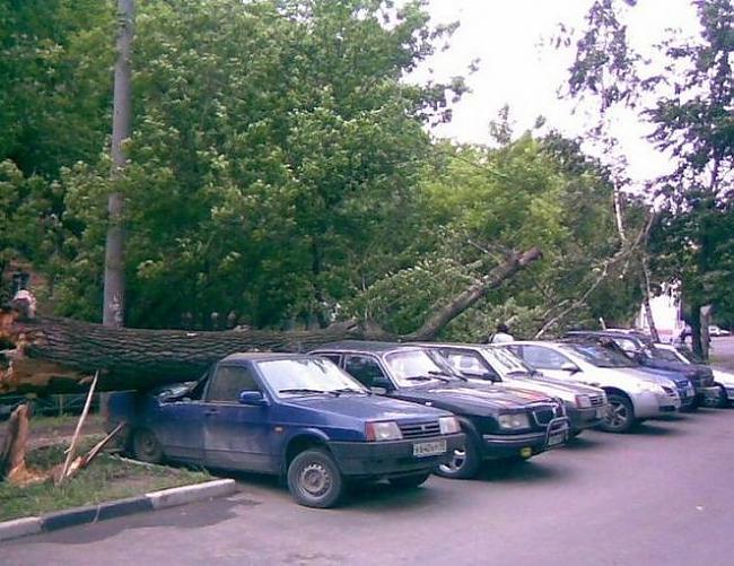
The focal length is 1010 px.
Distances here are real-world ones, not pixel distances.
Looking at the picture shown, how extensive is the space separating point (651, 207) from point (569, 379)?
13816 millimetres

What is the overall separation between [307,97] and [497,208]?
12.2m

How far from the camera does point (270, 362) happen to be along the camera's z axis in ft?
37.5

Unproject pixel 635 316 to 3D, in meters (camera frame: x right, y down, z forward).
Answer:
(9.98, 1.26, 37.62)

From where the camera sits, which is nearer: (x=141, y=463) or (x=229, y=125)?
(x=141, y=463)

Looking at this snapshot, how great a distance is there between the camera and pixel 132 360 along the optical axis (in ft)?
39.8

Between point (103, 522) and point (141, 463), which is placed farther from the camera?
point (141, 463)

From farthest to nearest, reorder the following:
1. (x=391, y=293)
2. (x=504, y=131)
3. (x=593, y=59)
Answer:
(x=504, y=131)
(x=593, y=59)
(x=391, y=293)

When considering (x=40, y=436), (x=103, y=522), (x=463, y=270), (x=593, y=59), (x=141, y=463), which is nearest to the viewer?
(x=103, y=522)

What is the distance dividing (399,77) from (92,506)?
13648 millimetres

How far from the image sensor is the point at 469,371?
14977 mm

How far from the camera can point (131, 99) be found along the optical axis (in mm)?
15742

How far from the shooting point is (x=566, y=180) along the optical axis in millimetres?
31656

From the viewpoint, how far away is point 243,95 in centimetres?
1644

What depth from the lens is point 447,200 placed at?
2653 cm

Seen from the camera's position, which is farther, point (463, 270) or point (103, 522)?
point (463, 270)

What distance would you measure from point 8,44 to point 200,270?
14.4 feet

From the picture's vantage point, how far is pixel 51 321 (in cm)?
1134

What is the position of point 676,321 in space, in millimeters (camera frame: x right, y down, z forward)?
(18292, 2266, 59656)

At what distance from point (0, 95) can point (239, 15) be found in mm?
4516

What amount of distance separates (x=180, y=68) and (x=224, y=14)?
147 cm

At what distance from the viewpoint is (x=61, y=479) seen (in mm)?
10195

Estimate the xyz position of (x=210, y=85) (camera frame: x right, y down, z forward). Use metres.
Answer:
(-2.49, -3.14, 16.08)
